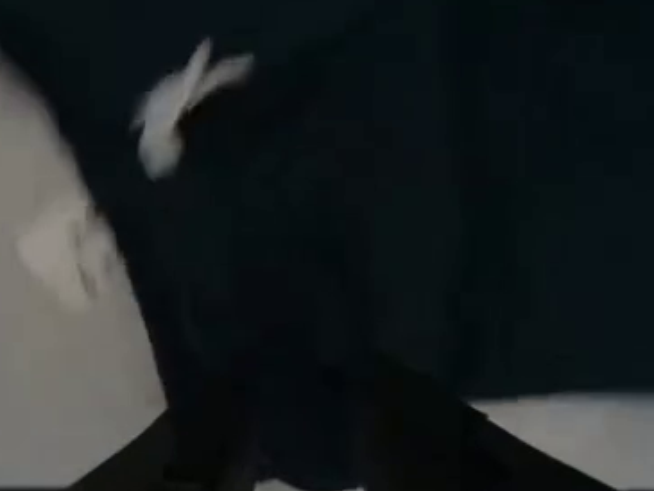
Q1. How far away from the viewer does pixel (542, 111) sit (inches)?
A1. I'd say 9.0 in.

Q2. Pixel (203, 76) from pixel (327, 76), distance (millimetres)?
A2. It's about 47 mm.

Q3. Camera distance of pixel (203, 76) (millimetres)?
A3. I'd say 221 mm.

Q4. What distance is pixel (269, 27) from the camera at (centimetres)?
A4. Pixel (269, 27) sits about 22.6 cm away.

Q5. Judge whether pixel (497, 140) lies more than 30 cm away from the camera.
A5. nope

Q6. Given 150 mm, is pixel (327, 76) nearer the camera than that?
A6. nope

